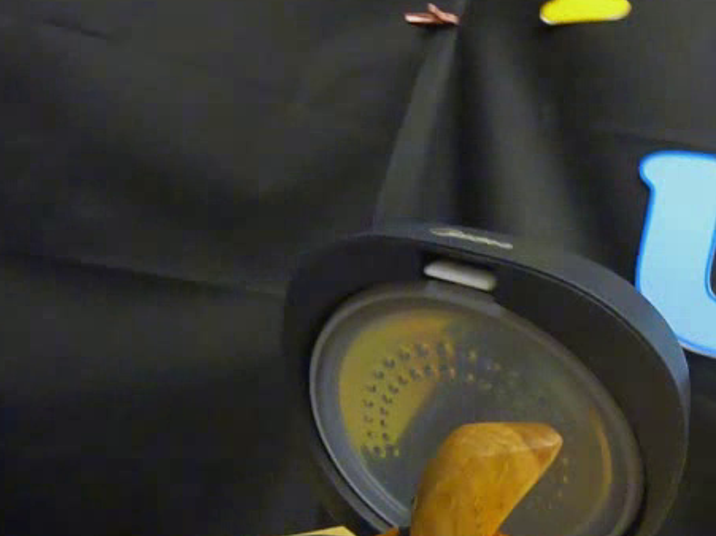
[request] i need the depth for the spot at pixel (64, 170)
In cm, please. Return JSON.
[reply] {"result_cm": 81}
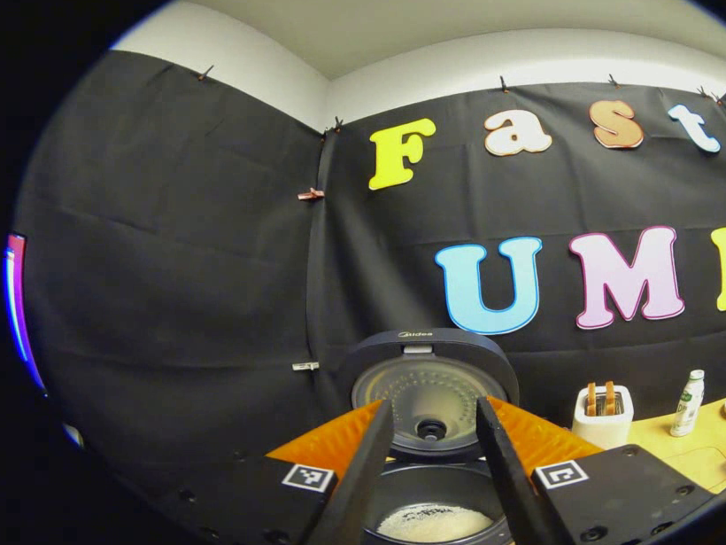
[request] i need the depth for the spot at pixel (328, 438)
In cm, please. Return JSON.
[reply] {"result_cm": 11}
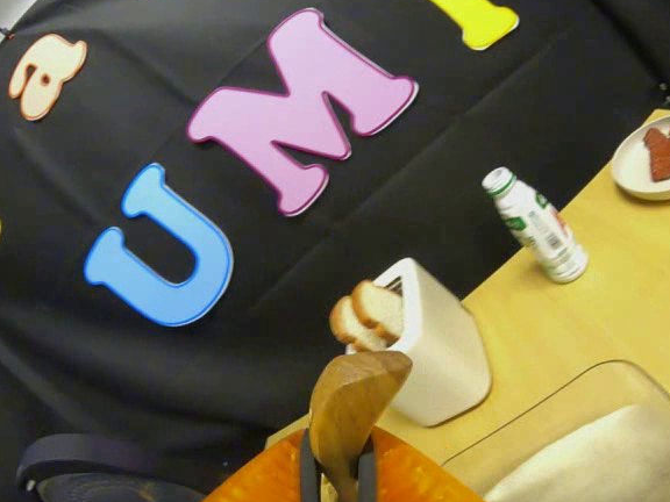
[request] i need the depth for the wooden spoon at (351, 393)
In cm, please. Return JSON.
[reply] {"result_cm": 11}
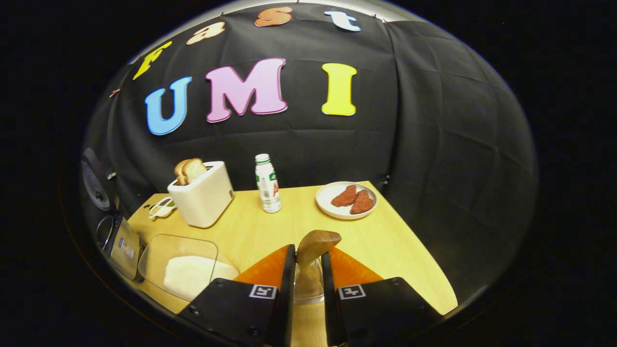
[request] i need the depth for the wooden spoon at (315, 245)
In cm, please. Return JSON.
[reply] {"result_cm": 11}
